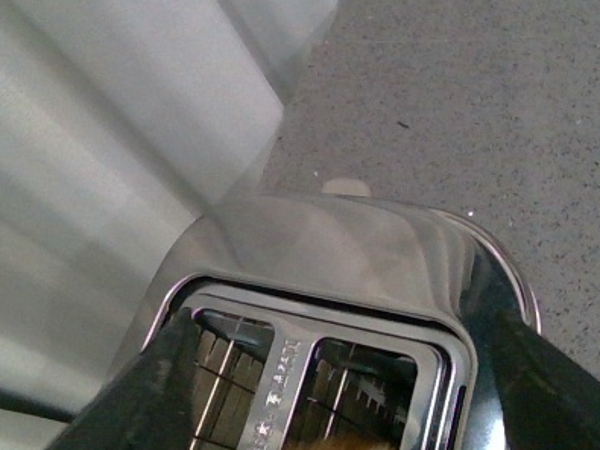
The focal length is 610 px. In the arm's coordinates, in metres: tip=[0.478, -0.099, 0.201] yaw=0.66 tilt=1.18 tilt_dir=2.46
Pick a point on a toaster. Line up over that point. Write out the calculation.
Toaster: at (344, 310)
Spot straight below the gripper: (471, 439)
Error right in the image ≈ -0.036 m
Error up in the image ≈ 0.046 m
Image right, in the arm's axes = (cos(yaw), sin(yaw)) = (cos(0.66), sin(0.66)) = (0.790, 0.613)
Image up, in the arm's axes = (-sin(yaw), cos(yaw)) = (-0.613, 0.790)
Move = error right × image right + error up × image up = -0.036 × (0.790, 0.613) + 0.046 × (-0.613, 0.790) = (-0.057, 0.014) m
New position = tip + move = (0.478, -0.099) + (-0.057, 0.014) = (0.421, -0.085) m
Distance to move = √((-0.057)² + 0.014²) = 0.059 m
Lined up before the move (within 0.02 m)? 0.059 ≥ 0.02, so no
